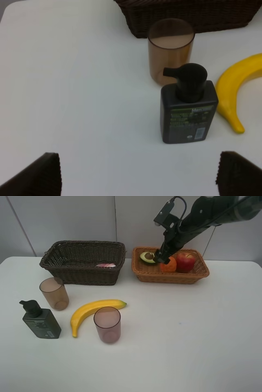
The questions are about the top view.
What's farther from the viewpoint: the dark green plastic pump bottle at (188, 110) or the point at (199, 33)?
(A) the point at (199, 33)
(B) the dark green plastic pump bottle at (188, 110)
A
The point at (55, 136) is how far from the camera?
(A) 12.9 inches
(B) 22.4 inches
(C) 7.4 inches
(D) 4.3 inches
A
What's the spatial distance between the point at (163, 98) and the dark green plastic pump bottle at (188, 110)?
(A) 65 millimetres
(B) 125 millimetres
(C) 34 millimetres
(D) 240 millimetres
C
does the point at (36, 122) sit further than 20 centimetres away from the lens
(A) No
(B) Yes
B
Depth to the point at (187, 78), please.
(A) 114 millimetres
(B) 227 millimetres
B
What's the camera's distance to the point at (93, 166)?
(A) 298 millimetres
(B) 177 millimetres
A
